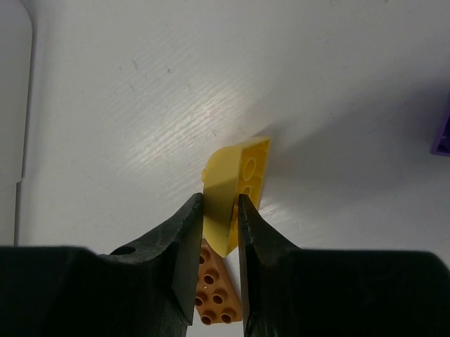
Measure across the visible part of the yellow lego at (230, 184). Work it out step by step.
Actual size ≈ 6.0 cm
Endpoints: (219, 254), (238, 143)
Size in pixels = √((238 - 219)² + (254 - 143)²) = 113 px
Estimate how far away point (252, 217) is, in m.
0.107
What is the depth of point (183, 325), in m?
0.080
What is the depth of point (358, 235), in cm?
15.9
